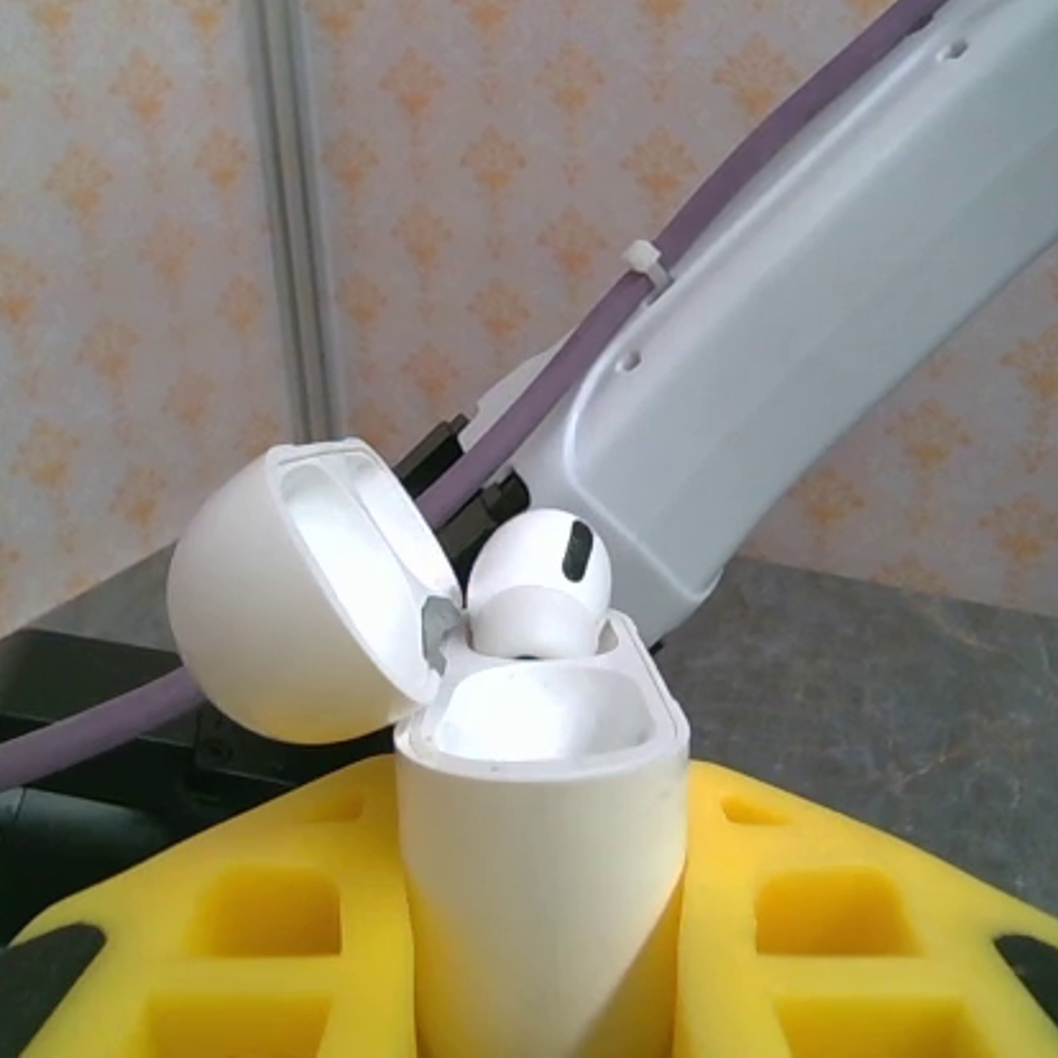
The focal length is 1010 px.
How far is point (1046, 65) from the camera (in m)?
0.200
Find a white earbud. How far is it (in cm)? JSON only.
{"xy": [540, 578], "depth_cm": 8.3}
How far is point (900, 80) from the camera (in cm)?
21.2
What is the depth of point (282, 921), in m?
0.070
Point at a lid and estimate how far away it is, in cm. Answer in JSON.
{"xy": [315, 586], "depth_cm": 6.2}
